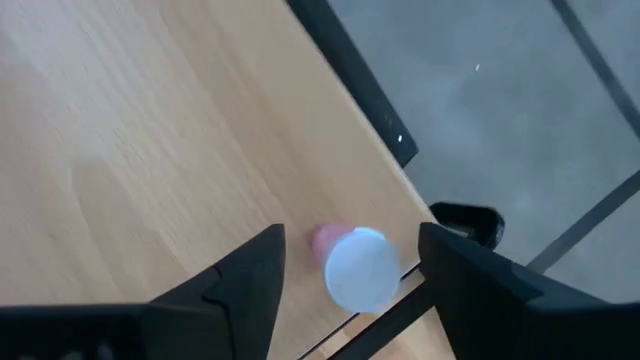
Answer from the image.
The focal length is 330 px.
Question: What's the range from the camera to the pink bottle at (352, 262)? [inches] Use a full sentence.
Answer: The range from the camera to the pink bottle at (352, 262) is 4.2 inches.

